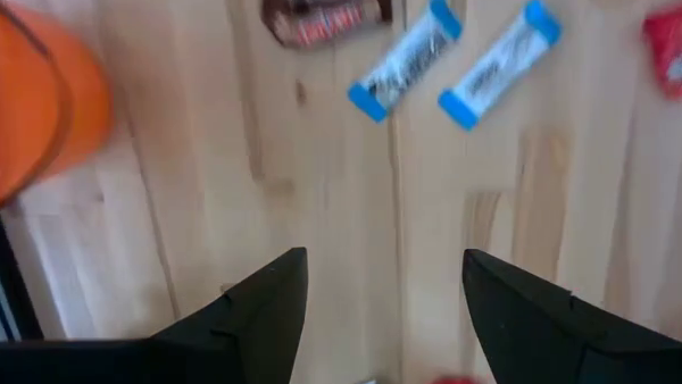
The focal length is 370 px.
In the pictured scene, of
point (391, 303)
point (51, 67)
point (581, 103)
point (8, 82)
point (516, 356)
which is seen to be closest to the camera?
point (516, 356)

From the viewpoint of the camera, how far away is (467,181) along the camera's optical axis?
0.30 m

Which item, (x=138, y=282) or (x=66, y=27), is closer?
(x=66, y=27)

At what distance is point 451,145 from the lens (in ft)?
0.97

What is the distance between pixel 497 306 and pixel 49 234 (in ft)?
1.28

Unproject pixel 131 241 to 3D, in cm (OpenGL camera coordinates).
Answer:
(-18.8, -4.4, -33.3)

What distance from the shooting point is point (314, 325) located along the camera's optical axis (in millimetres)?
347

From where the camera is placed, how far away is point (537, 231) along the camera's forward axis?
310 millimetres

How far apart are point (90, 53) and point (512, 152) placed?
0.33m

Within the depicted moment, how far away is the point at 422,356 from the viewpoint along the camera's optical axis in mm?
350

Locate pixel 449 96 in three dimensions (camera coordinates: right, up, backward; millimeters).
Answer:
(83, 74, -281)

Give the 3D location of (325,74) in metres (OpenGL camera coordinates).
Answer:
(-0.012, 0.090, -0.286)

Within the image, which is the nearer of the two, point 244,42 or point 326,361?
point 244,42

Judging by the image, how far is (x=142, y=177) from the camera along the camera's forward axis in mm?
317

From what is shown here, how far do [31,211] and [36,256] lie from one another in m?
0.04

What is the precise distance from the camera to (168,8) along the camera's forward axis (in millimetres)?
280

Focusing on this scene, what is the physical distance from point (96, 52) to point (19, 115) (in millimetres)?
133

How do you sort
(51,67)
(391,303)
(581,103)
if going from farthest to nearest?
(391,303) → (581,103) → (51,67)

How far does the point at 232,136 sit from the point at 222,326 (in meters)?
0.26

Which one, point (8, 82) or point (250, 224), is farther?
point (250, 224)

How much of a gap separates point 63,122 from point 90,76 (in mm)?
60

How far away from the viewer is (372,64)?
282mm

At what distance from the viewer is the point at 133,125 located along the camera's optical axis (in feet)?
1.00
